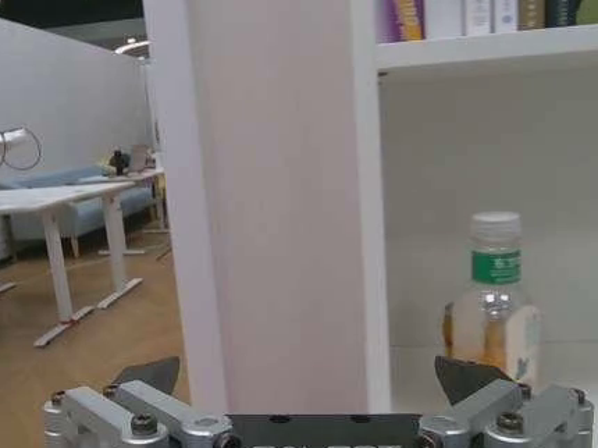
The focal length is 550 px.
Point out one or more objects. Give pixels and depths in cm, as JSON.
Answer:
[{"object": "bottle", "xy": [494, 309], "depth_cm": 46.1}]

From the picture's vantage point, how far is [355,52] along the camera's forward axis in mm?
414

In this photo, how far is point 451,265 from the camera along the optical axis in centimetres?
68.0

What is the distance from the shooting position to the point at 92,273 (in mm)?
4113

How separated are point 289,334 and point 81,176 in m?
4.491

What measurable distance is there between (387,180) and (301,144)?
0.377 ft

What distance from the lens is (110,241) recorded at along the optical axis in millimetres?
3575

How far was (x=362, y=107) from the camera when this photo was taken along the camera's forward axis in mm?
422

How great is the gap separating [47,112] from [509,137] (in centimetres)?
551.5

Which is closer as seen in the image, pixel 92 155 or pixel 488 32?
pixel 488 32

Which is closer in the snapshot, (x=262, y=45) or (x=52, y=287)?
(x=262, y=45)

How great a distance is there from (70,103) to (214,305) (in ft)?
18.494

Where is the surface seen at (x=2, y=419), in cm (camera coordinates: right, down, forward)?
(-116.9, 76.9, 206.7)

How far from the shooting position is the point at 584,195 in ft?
2.126

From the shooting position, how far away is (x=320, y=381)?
742 millimetres

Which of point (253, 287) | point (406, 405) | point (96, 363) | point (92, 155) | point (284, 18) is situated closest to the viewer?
point (406, 405)

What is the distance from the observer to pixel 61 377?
7.856 ft

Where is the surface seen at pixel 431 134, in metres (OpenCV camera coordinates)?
(0.155, -0.105, 0.652)
